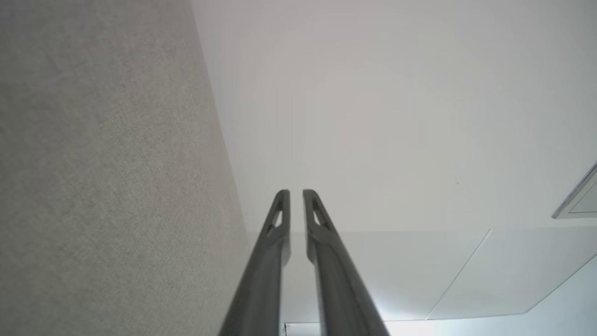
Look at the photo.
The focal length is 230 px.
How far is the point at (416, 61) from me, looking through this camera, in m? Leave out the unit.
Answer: 0.411
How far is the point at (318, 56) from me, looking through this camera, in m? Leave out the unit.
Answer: 0.403
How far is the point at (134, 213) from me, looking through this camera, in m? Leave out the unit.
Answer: 0.178
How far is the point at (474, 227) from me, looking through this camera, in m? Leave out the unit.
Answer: 0.653
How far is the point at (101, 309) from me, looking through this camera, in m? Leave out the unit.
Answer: 0.149
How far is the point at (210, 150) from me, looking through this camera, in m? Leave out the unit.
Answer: 0.321
